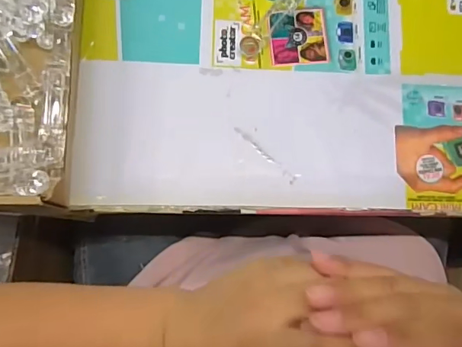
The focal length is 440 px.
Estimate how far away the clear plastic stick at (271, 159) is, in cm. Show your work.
Opposite edges: (234, 129), (296, 181)
Real span: about 8.2 cm
Span in pixels = sqrt((296 - 234)^2 + (181 - 129)^2) = 81 px
Distance = focal length * real span / span in pixels = 440 * 8.2 / 81 = 44.5 cm
